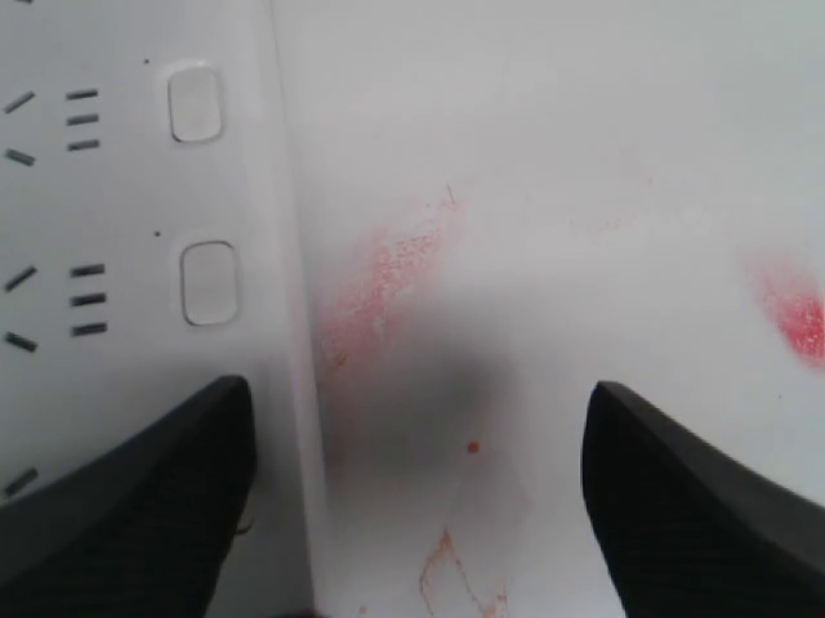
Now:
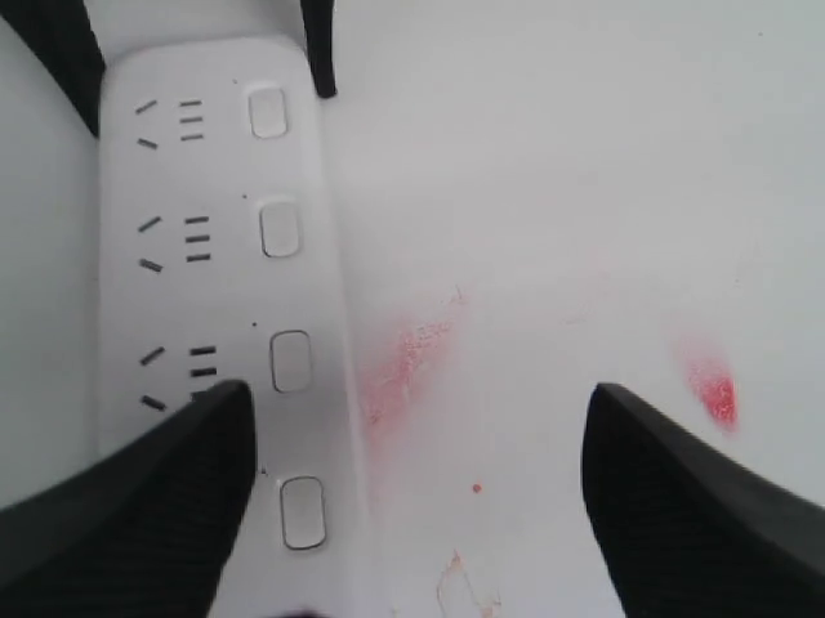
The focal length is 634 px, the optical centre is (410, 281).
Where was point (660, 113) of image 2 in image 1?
out of view
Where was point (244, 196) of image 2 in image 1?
[146, 61]
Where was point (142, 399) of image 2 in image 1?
[7, 338]
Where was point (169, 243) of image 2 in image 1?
[45, 127]
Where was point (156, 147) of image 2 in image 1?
[31, 2]
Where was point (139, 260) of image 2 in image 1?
[6, 150]
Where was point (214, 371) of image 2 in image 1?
[103, 298]
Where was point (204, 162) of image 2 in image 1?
[91, 17]
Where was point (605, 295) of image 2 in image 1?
[647, 193]
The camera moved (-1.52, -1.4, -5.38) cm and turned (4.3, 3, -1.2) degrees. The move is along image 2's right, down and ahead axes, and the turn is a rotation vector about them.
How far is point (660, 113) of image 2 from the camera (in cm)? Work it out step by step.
Same point in image 1: out of view, so can't triangulate
Estimated depth: about 24.7 cm
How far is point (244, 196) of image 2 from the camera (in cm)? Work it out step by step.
Same point in image 1: (146, 61)
Lens distortion: small
With the camera's turn undone = (146, 61) rotated by (-4.3, -3, 1.2) degrees = (117, 103)
Parallax in x = 117 - 244 = -127 px
Pixels from centre = 117 - 410 = -293 px
Depth = (focal length * move right - pixels from centre * move ahead) / parallax = (634 * (-1.52) - (-293) * (-5.38)) / (-127) = (-963.68 - 1576.34) / (-127) = -2540.02 / (-127) = 20.0 cm
